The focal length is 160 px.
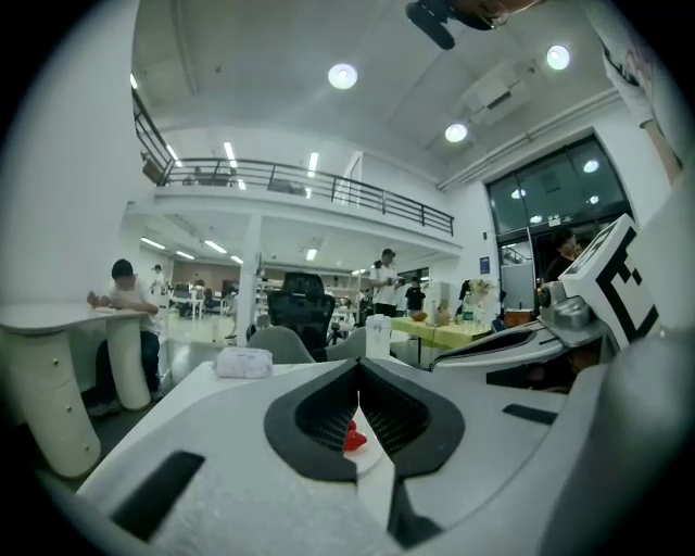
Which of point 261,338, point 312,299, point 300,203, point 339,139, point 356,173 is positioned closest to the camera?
point 261,338

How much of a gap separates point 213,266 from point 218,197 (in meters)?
4.22

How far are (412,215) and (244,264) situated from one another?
4354 mm

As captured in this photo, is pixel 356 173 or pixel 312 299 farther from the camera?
pixel 356 173

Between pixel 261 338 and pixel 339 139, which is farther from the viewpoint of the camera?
pixel 339 139

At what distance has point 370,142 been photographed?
3905 mm

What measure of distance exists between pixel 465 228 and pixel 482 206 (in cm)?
87.8

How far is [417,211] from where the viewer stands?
176.40 inches

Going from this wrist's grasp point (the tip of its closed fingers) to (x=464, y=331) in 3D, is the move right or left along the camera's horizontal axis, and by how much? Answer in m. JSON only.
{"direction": "right", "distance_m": 0.940}

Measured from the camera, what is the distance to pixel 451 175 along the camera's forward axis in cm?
473.8

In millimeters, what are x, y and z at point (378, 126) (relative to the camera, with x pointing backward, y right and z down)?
(-3704, 766, -4400)

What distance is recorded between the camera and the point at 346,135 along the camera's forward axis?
11.974 ft

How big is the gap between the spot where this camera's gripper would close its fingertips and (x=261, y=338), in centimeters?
95.3

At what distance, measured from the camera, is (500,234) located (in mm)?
3823

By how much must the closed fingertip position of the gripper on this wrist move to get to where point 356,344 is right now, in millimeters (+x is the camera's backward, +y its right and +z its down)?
(-1114, 30, 459)

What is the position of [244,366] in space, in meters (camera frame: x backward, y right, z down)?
(-0.389, -0.305, 0.251)

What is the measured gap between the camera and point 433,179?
15.824 ft

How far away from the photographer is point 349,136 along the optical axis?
12.071ft

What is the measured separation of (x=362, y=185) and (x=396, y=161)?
1714mm

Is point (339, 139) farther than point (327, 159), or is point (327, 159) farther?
point (327, 159)

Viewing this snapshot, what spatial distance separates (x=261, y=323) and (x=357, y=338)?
8.065ft

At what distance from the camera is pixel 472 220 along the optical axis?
14.163 ft

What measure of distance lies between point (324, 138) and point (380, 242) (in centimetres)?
323.7

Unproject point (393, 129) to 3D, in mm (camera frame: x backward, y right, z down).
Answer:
(-3703, 1204, -4309)

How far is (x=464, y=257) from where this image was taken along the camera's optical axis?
4600 millimetres

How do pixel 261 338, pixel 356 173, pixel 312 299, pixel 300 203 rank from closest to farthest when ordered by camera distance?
1. pixel 261 338
2. pixel 312 299
3. pixel 300 203
4. pixel 356 173

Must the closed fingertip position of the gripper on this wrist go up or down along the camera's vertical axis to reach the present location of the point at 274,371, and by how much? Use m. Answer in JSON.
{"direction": "down", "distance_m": 0.248}
